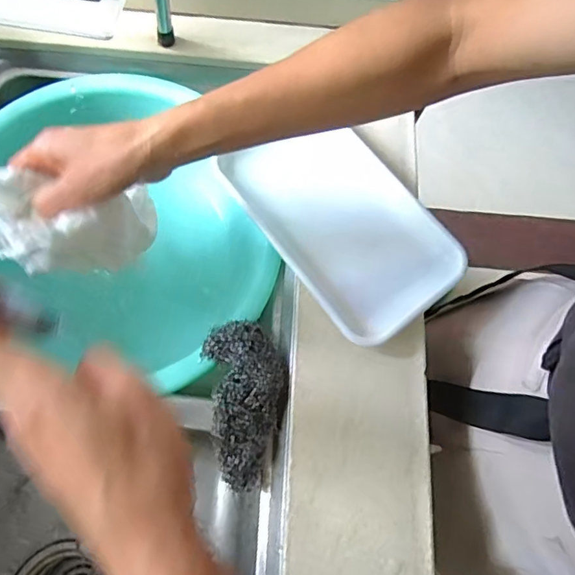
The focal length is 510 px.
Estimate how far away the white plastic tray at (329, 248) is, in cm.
47.8
